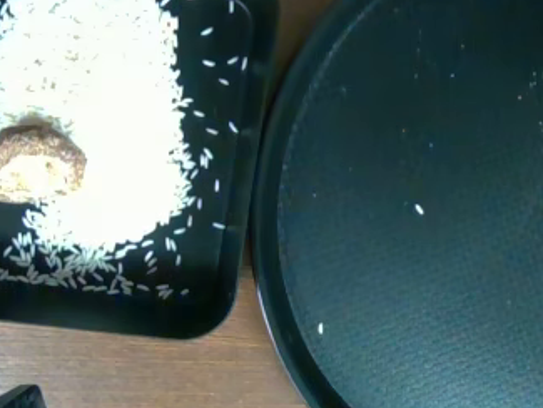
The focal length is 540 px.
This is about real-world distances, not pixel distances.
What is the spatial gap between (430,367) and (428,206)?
0.323ft

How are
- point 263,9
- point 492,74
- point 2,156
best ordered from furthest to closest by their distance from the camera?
point 492,74 → point 263,9 → point 2,156

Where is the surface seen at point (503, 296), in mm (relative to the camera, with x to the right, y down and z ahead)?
(144, 57, 322)

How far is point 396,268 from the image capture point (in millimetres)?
315

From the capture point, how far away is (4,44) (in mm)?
288

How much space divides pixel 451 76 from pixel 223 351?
8.14 inches

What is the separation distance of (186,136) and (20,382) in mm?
161

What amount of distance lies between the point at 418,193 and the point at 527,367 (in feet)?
0.438

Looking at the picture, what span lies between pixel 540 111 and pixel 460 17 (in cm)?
7.5

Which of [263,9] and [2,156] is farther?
[263,9]

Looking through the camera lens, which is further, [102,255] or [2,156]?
[102,255]

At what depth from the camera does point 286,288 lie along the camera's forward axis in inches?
12.16

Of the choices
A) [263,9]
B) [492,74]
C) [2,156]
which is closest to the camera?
[2,156]

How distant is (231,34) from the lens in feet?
0.975

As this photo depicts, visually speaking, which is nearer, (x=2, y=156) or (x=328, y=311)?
(x=2, y=156)

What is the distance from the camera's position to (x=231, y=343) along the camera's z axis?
1.020 ft

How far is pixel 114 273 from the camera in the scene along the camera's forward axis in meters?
0.300

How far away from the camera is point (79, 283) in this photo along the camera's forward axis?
299 millimetres

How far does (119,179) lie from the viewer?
29.7 centimetres

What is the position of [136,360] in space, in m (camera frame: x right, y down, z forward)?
(-0.075, 0.087, 0.307)

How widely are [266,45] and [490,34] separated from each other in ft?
0.443

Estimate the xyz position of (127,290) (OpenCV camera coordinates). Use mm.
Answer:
(-77, 47, 301)

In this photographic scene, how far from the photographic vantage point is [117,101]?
0.294 meters
